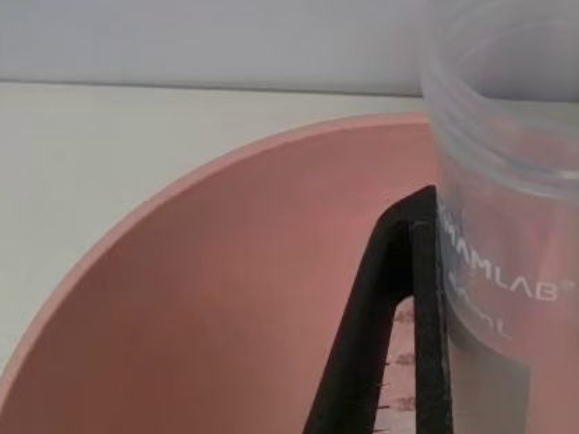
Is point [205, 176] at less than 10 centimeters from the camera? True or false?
false

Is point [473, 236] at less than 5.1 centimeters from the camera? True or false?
false

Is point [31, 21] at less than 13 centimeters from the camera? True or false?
false

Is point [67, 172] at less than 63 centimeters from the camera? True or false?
true

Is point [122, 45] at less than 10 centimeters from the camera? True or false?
false

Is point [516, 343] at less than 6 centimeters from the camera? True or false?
false

